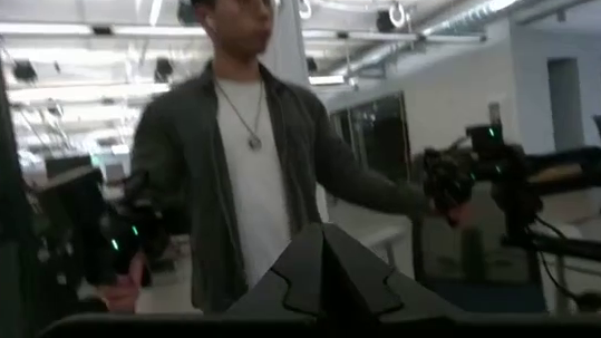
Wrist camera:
1. For this image, determine the depth of the person located at (232, 152).
The camera is 0.74 m from the person located at (232, 152).
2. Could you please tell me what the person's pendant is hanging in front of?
The pendant is hanging in front of the person's white top.
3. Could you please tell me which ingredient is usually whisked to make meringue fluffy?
Egg whites
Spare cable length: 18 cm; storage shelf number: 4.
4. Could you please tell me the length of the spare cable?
The spare cable is 18 cm long.
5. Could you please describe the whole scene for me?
A person in a dark open shirt over a white top stands in a bright indoor space, with their arms out towards black devices with small green lights on either side. Behind them are ceiling lights, exposed ductwork and pale walls. Dark gripper jaws are visible at the bottom of the photo.
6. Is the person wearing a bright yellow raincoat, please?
No, the person is wearing a dark open shirt over a white top.
